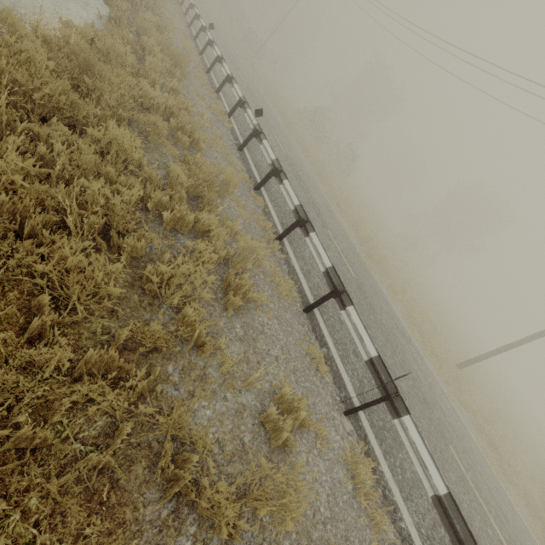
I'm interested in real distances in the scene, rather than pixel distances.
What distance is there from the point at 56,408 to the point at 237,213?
4.86 m

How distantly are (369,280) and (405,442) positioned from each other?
7.27 meters

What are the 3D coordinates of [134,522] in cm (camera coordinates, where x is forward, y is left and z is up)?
(209, 106, -191)

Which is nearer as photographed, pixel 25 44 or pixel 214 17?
pixel 25 44

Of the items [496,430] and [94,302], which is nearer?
[94,302]

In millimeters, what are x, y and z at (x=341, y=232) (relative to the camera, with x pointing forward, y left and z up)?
(12633, -3217, 1875)

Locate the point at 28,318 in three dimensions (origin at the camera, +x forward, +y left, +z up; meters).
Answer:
(2.40, 2.15, -0.41)

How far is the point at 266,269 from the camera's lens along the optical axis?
5.69 m

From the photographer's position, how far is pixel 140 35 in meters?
8.51

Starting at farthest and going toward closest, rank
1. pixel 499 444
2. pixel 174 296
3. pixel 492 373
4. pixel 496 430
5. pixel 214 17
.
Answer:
pixel 214 17
pixel 492 373
pixel 496 430
pixel 499 444
pixel 174 296

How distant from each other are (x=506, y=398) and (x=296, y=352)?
2834 centimetres

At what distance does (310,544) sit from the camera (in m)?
2.89

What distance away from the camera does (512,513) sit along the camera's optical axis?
7496mm

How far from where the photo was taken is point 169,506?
7.38 feet

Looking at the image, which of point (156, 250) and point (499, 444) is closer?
point (156, 250)

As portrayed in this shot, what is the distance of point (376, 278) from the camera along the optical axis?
1372 centimetres

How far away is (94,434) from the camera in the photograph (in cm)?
224

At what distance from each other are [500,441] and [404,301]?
6841 mm

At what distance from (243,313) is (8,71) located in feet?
14.2

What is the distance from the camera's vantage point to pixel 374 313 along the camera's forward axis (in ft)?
28.2

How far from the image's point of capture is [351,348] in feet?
19.7

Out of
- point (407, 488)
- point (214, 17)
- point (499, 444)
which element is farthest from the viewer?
point (214, 17)
